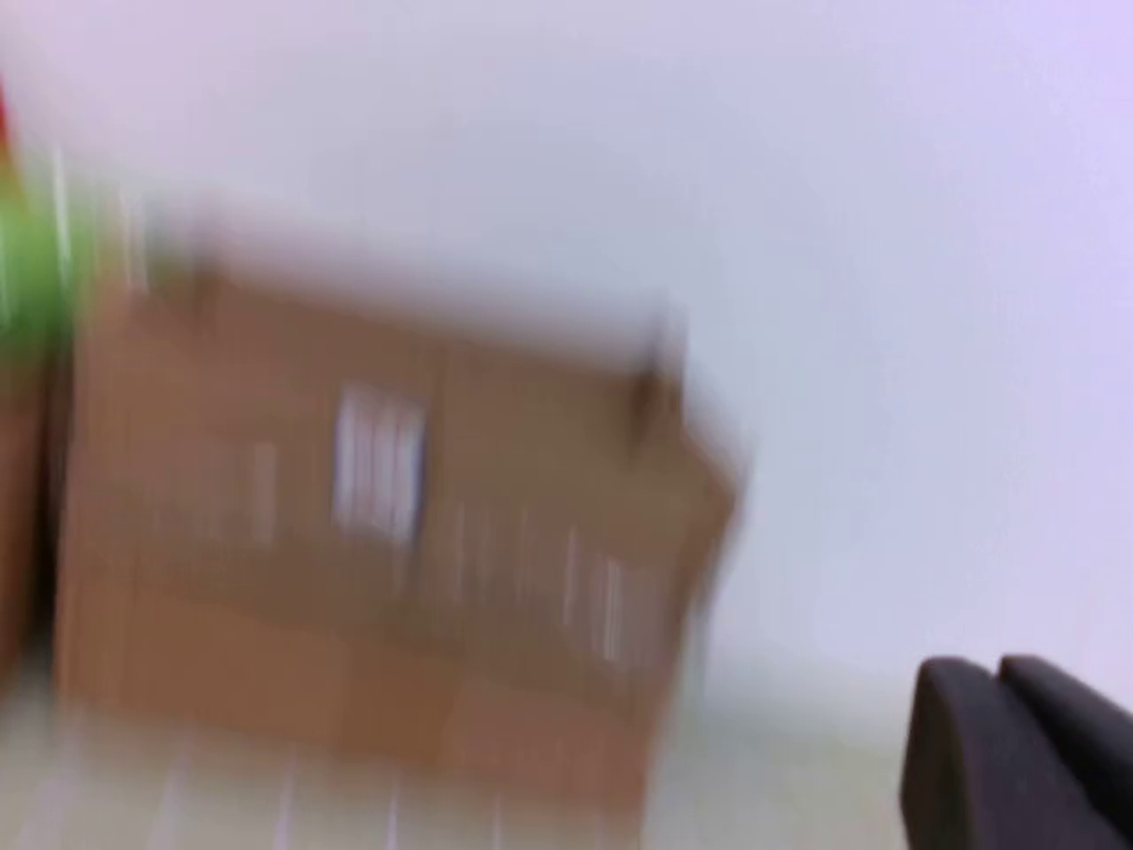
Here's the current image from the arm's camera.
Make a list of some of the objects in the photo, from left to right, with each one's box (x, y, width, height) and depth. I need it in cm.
green plastic object: [0, 175, 96, 186]; 50.2 cm
brown cardboard box: [58, 271, 677, 542]; 47.1 cm

